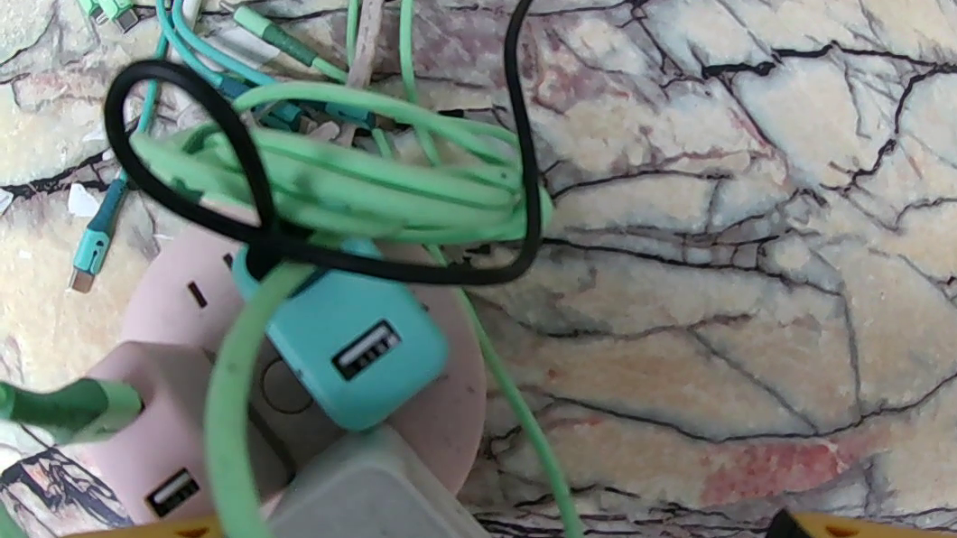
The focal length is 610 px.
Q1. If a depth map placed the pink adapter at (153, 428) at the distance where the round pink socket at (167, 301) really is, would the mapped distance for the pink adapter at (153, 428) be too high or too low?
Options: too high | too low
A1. too high

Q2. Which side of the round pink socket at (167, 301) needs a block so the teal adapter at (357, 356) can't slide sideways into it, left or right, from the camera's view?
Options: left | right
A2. right

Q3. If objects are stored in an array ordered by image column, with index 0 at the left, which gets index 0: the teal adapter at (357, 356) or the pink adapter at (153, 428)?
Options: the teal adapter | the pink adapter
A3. the pink adapter

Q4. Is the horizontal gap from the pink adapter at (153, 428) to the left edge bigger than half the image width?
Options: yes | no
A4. no

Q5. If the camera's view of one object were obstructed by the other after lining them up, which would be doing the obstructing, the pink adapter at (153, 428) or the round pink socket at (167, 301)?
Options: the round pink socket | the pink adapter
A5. the pink adapter

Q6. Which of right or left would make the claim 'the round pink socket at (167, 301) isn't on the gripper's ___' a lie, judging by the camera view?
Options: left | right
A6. left

